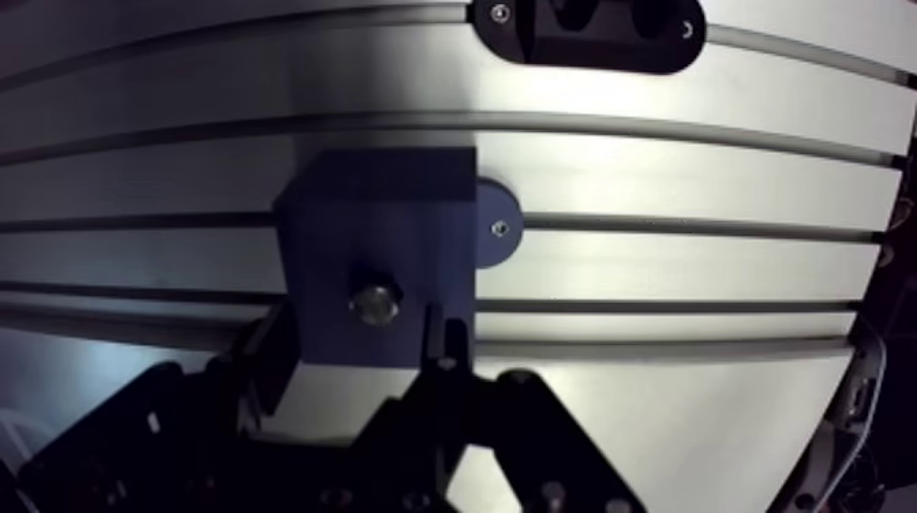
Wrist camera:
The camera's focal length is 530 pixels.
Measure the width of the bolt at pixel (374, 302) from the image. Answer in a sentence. For the bolt at pixel (374, 302), the width is 16 millimeters.
